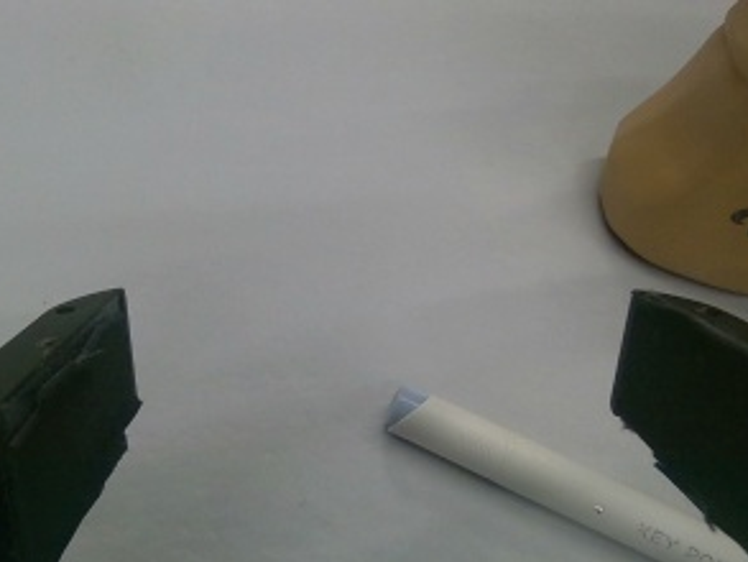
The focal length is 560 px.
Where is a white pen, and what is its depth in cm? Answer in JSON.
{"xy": [506, 458], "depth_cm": 13.2}
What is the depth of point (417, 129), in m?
0.209
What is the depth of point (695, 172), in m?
0.161
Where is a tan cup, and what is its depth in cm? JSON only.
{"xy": [728, 190], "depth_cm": 15.6}
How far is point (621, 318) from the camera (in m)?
0.175
